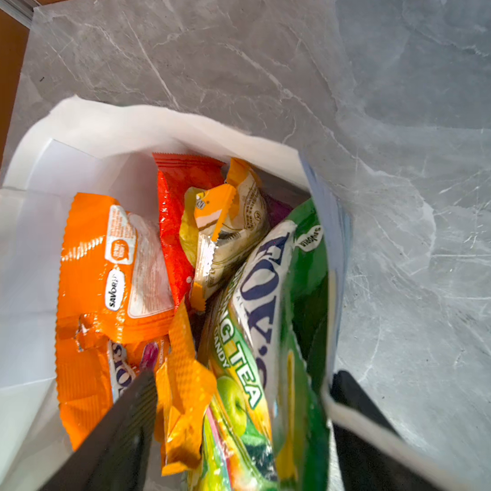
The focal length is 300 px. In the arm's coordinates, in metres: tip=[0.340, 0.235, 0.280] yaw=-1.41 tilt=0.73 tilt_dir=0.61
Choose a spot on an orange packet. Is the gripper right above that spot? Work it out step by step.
Orange packet: at (106, 279)
Going straight down, the gripper lands at: (330, 308)
Error right in the picture ≈ -0.092 m
Error up in the picture ≈ 0.031 m
Picture right, in the arm's axes = (cos(yaw), sin(yaw)) = (cos(-1.41), sin(-1.41)) = (0.160, -0.987)
Picture up, in the arm's axes = (-sin(yaw), cos(yaw)) = (0.987, 0.160)
Move = error right × picture right + error up × picture up = -0.092 × (0.160, -0.987) + 0.031 × (0.987, 0.160) = (0.016, 0.096) m
Goal = tip + move = (0.340, 0.235) + (0.016, 0.096) = (0.356, 0.331) m
Distance to move = √(0.016² + 0.096²) = 0.097 m
Lined up (within 0.02 m)? 0.097 ≥ 0.02, so no
